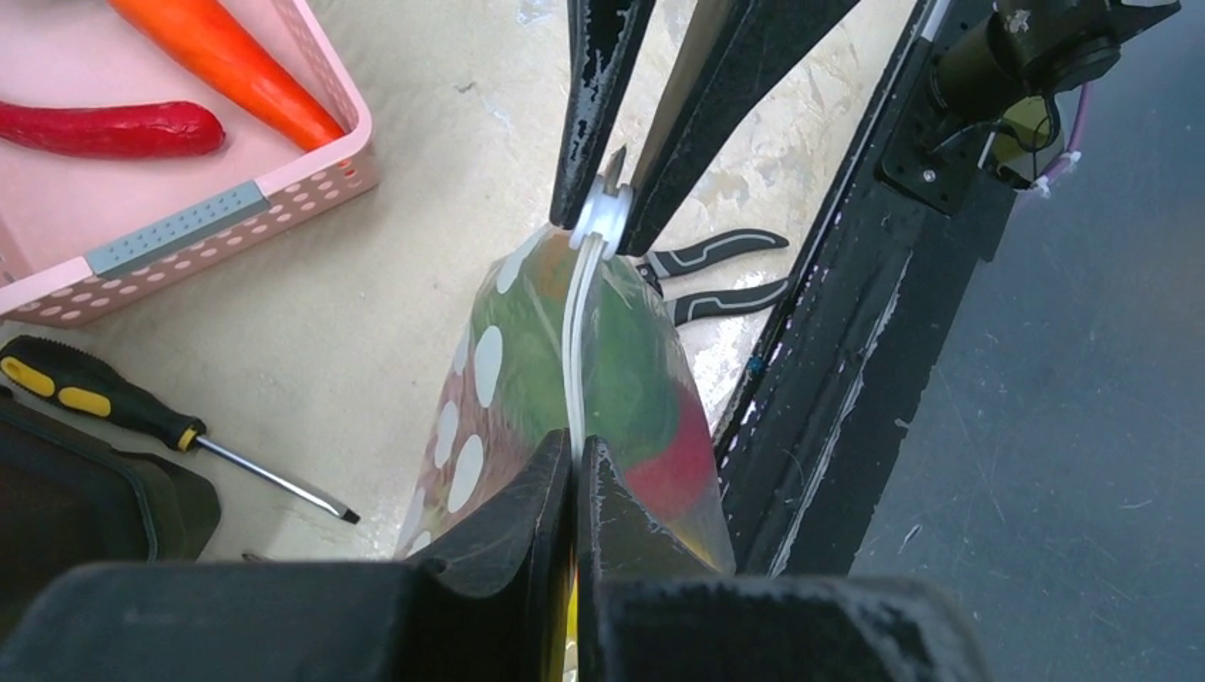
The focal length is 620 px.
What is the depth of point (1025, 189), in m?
0.475
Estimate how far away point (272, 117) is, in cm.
35.8
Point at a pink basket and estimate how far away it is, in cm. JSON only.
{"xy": [85, 209], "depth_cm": 35.2}
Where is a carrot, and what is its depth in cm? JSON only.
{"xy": [286, 107], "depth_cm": 35.6}
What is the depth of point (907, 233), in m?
0.451
